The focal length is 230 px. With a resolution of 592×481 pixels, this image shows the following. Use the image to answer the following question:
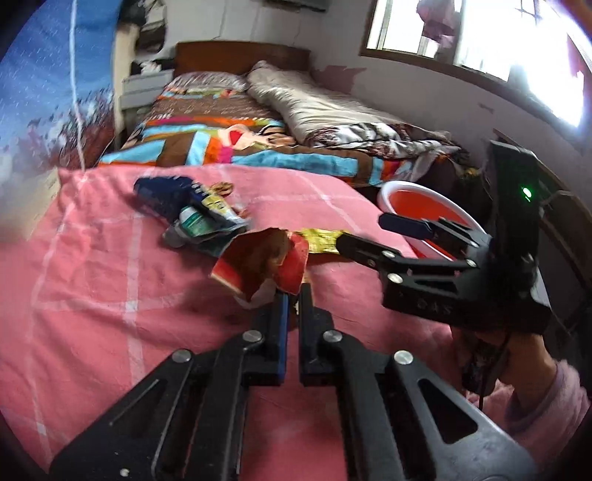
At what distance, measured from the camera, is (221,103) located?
3.995ft

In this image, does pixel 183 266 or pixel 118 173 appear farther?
pixel 118 173

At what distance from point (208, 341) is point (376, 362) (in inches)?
3.69

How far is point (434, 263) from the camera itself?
4.91 inches

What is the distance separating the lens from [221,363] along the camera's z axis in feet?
0.203

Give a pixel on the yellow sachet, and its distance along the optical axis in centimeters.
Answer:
(318, 241), 18.5 centimeters

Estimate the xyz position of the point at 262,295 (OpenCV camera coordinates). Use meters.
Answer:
(-0.017, 0.033, 0.123)

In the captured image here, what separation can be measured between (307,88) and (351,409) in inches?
84.63

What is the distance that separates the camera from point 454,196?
70.4 centimetres

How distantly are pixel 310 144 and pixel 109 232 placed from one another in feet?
2.135

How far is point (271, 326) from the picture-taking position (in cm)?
8.5

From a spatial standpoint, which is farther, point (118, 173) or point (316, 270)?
point (118, 173)

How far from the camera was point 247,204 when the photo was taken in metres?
0.230

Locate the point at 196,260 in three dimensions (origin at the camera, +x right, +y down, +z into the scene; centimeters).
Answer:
(-7.3, 1.9, 16.2)

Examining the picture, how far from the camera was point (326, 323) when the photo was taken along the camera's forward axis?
0.089 metres

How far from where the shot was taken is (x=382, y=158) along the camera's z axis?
2.343 feet

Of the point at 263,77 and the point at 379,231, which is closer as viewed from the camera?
the point at 379,231

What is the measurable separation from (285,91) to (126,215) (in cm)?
129.0
